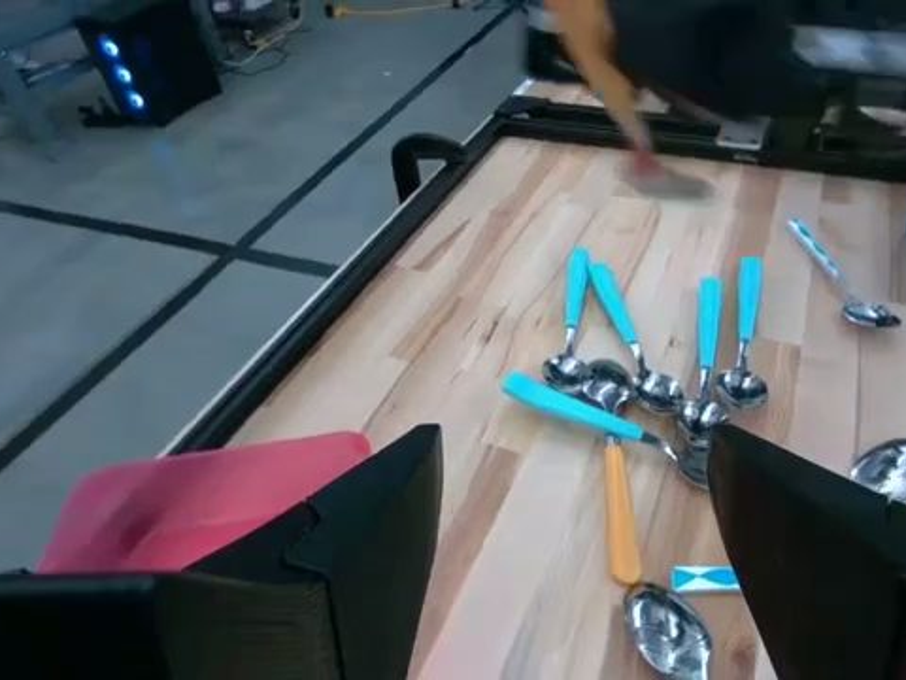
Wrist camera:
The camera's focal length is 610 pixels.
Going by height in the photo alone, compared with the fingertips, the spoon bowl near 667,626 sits lower.
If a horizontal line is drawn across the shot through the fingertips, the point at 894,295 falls above it.
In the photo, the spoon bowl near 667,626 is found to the right of the gripper.
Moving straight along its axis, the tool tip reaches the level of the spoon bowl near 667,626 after 176mm.
